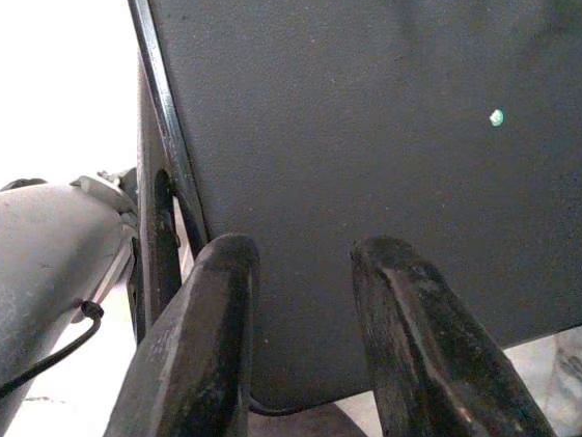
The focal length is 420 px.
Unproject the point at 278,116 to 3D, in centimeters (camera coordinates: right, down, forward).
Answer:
(-0.7, -5.9, 24.5)

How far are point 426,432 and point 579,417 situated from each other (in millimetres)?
976

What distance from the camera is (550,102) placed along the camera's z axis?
0.914 ft

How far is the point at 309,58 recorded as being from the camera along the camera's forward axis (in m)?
0.242

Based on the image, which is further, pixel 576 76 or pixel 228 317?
pixel 576 76

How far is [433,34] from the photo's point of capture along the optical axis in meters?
0.254

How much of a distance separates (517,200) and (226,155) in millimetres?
198

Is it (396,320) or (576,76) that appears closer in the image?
(396,320)

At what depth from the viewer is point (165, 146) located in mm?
248

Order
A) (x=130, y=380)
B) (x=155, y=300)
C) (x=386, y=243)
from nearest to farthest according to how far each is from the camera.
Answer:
(x=130, y=380), (x=386, y=243), (x=155, y=300)

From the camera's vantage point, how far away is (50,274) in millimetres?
207

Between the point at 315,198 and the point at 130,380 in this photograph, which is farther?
the point at 315,198

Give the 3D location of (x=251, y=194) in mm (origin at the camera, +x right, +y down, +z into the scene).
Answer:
(-24, -14, 251)

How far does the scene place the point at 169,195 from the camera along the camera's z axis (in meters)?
0.269

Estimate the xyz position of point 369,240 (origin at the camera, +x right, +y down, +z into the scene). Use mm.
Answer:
(17, 5, 91)

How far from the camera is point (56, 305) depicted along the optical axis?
205 millimetres

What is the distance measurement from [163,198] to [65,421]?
24.85 inches

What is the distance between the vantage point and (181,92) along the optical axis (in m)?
0.234

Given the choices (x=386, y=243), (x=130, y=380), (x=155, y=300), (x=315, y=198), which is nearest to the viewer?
(x=130, y=380)

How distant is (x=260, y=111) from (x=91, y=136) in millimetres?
479

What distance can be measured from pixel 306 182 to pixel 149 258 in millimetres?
101

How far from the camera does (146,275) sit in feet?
0.721

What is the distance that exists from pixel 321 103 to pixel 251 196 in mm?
69
